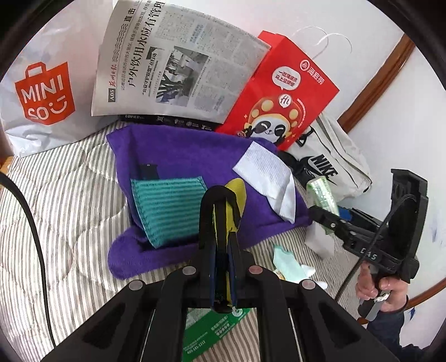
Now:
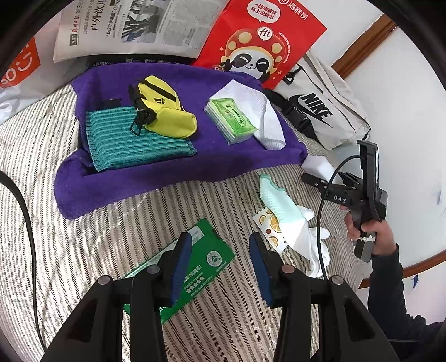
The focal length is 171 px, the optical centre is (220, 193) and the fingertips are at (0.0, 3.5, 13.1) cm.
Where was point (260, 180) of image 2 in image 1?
[274, 249]
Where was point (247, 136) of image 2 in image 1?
[265, 206]
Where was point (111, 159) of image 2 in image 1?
[163, 237]
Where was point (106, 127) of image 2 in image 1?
[153, 203]
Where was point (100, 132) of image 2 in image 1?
[149, 208]
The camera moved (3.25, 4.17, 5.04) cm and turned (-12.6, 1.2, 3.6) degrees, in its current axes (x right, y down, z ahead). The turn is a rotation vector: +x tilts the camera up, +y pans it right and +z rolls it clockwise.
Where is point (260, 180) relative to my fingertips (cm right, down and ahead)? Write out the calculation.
In image 1: (274, 249)
Lens distortion: too large to triangulate
Estimated depth ≈ 21.2 cm
Right of the camera ≈ 5.1 cm
Down from the camera ≈ -1.7 cm
From the fingertips = (right, down, depth) − fingertips = (5.1, -1.7, 21.2) − (0.0, 3.5, 13.1) = (5.1, -5.2, 8.1) cm
Is that point where the fingertips would close? no
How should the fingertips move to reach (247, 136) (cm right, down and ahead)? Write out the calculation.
In image 1: (265, 206)
Lens distortion: too large to triangulate
Estimated depth ≈ 24.7 cm
Right of the camera ≈ 4.1 cm
Down from the camera ≈ -8.6 cm
From the fingertips = (right, down, depth) − fingertips = (4.1, -8.6, 24.7) − (0.0, 3.5, 13.1) = (4.1, -12.1, 11.6) cm
Is that point where the fingertips would close? no
